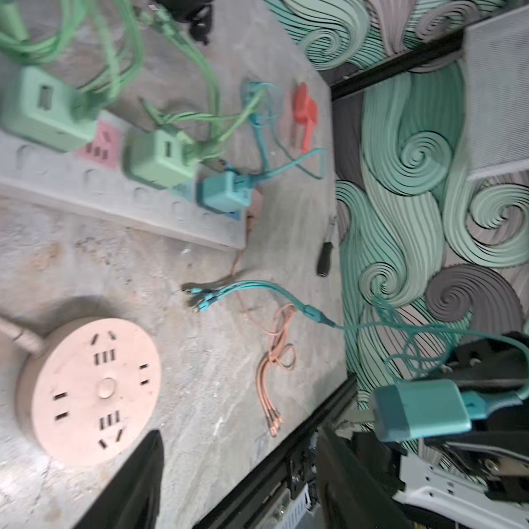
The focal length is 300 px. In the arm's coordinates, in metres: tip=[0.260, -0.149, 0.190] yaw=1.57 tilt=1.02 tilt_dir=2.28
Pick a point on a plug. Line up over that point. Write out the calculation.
Plug: pixel (39, 116)
Going straight down, the gripper lands at: (45, 376)
Offset right in the picture ≈ -0.029 m
Offset up in the picture ≈ 0.137 m
Picture right, in the arm's axes = (cos(yaw), sin(yaw)) = (cos(1.57), sin(1.57)) = (0.001, 1.000)
Picture up, in the arm's axes = (-sin(yaw), cos(yaw)) = (-1.000, 0.001)
Move = offset right × picture right + offset up × picture up = -0.029 × (0.001, 1.000) + 0.137 × (-1.000, 0.001) = (-0.137, -0.029) m
New position = tip + move = (0.260, -0.149) + (-0.137, -0.029) = (0.123, -0.178) m
Length of the move = √((-0.137)² + (-0.029)²) = 0.140 m
Lined up already (within 0.02 m)? 0.140 ≥ 0.02, so no
